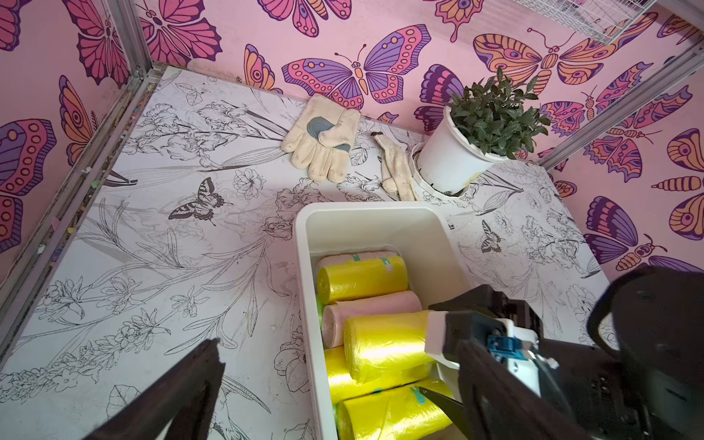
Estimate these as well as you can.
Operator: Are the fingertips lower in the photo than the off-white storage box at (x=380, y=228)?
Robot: yes
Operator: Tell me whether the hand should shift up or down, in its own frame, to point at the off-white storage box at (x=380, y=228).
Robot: down
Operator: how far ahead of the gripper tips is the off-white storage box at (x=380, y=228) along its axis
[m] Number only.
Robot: 0.249
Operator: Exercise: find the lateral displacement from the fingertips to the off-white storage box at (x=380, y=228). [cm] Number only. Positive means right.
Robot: +5.8
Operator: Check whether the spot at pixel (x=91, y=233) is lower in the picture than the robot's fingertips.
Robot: no
